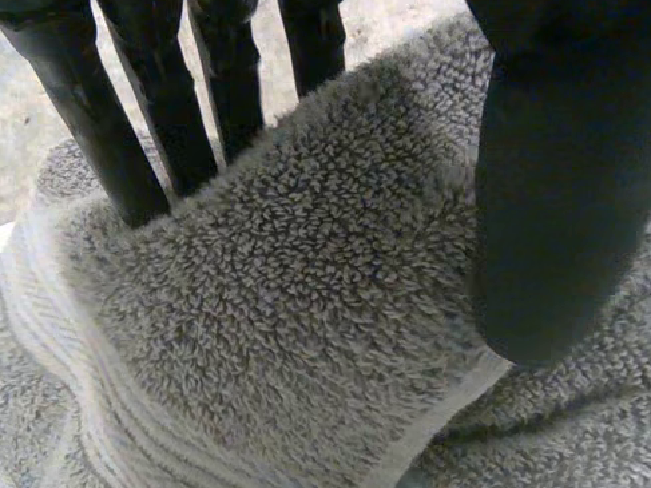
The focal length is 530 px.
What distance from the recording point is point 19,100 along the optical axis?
1.906 ft

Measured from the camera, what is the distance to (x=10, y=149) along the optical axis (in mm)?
591

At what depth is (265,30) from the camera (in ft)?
2.17

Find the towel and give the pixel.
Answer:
[290,356]

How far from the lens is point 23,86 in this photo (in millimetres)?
579
